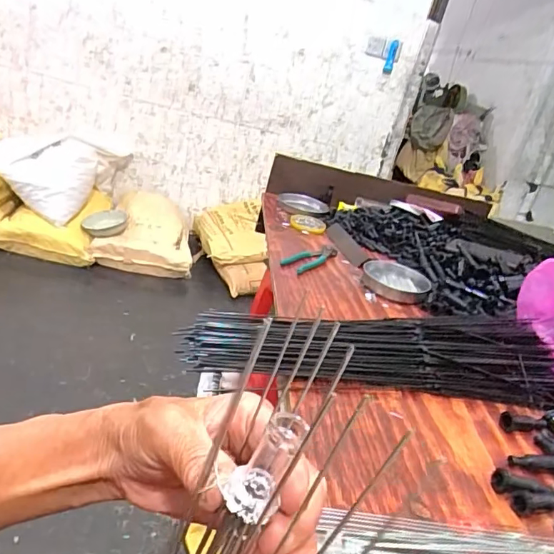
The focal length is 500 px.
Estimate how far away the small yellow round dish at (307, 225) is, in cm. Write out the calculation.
Edge pixels: (289, 221), (326, 228)
Real span across the view ≈ 8.9 cm
Span in the image = √((326 − 289)² + (228 − 221)²) = 38 px
Depth = focal length × real span ÷ span in the image = 500 × 8.9 ÷ 38 = 117.1 cm
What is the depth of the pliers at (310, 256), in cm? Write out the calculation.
Edge pixels: (281, 266), (333, 247)
Real span across the view ≈ 11.0 cm
Span in the image = √((333 − 281)² + (266 − 247)²) = 55 px
Depth = focal length × real span ÷ span in the image = 500 × 11.0 ÷ 55 = 100.0 cm
